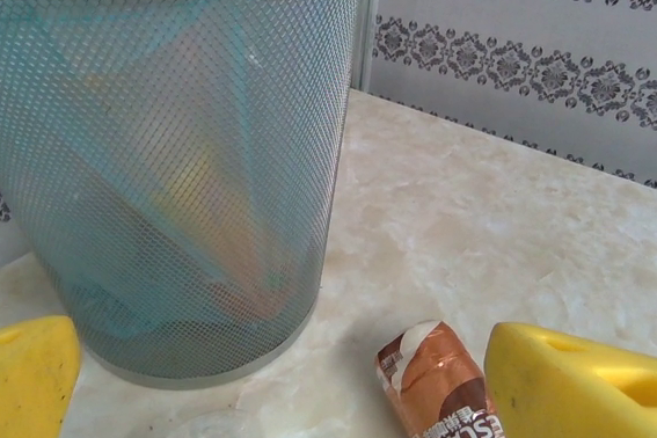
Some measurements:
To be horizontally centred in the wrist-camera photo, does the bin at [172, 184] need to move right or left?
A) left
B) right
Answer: B
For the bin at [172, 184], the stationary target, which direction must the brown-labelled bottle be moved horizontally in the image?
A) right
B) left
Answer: B
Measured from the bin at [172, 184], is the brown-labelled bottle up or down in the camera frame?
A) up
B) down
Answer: B
